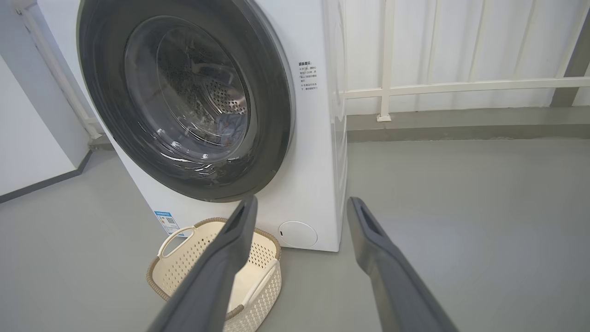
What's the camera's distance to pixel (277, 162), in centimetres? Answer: Around 43.7cm.
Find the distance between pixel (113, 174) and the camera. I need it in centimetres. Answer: Looks like 133.5cm.
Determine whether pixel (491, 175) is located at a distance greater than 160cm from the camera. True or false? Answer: false
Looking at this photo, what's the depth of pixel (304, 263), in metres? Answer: 0.609m, roughly.
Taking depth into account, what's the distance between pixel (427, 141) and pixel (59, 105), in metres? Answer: About 2.169m apart.
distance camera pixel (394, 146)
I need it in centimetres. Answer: 113.6cm or so.
